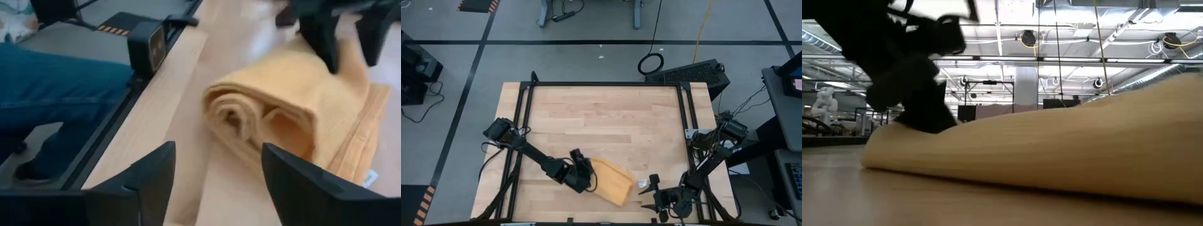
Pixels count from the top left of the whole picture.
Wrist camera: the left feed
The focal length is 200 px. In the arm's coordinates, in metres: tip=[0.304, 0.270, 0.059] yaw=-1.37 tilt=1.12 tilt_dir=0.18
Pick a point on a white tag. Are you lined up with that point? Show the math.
White tag: at (370, 179)
Spot straight below the gripper: (210, 199)
Offset right in the picture ≈ 0.152 m
Offset up in the picture ≈ 0.024 m
Picture right, in the arm's axes = (cos(yaw), sin(yaw)) = (cos(-1.37), sin(-1.37)) = (0.199, -0.980)
Picture up, in the arm's axes = (-sin(yaw), cos(yaw)) = (0.980, 0.199)
Move = offset right × picture right + offset up × picture up = 0.152 × (0.199, -0.980) + 0.024 × (0.980, 0.199) = (0.054, -0.144) m
New position = tip + move = (0.304, 0.270) + (0.054, -0.144) = (0.358, 0.126) m
Distance to move = √(0.054² + (-0.144)²) = 0.154 m
Lined up (within 0.02 m)? 0.154 ≥ 0.02, so no
